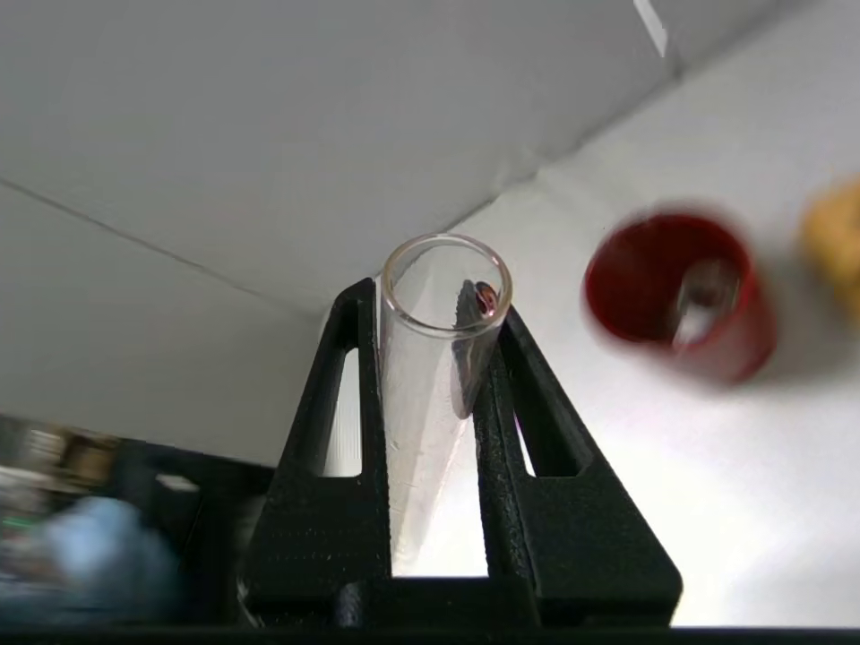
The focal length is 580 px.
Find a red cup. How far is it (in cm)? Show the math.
Location: (648, 253)
Edges: (600, 245), (776, 332)
Size in pixels = √((776 − 600)² + (332 − 245)²) = 196 px
Real size ≈ 10.2 cm
Distance = focal length × real size ÷ size in pixels = 580 × 10.2 ÷ 196 = 30.2 cm
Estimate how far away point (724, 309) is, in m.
0.33
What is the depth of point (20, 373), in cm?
60.3
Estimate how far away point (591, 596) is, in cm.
6.4
